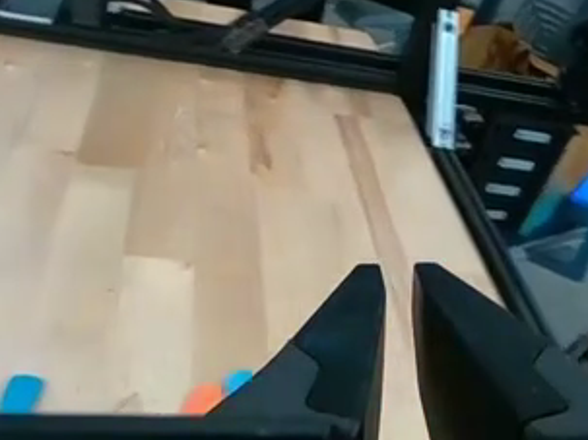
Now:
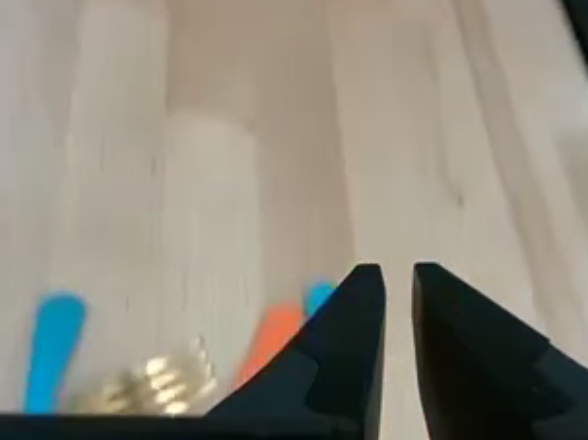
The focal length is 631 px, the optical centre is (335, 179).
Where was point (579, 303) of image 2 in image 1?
hidden
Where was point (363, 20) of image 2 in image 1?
[285, 197]
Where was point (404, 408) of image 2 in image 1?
out of view
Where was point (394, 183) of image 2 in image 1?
[305, 307]
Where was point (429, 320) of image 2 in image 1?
on the gripper
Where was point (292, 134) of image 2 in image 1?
[223, 272]
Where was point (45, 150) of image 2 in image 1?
[25, 278]
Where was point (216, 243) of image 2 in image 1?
[156, 346]
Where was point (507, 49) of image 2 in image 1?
[401, 217]
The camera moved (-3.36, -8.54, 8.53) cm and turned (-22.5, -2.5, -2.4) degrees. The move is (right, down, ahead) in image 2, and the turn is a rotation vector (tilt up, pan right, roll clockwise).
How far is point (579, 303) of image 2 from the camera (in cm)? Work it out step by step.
Match in image 1: hidden, so can't triangulate
Depth ≈ 33.3 cm
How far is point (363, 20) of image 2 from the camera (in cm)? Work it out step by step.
Match in image 1: (285, 197)
Lens distortion: small
With the camera's turn undone = (285, 197) rotated by (22.5, 2.5, 2.4) degrees = (315, -63)
Disparity in y = -63 - 20 = -83 px
Pixels from centre = -63 - 179 = -242 px
Depth = (focal length × move down - pixels from centre × move ahead) / disparity = (631 × (-8.54) - (-242) × 8.53) / (-83) = (-5388.74 - (-2064.26)) / (-83) = -3324.48 / (-83) = 40.1 cm
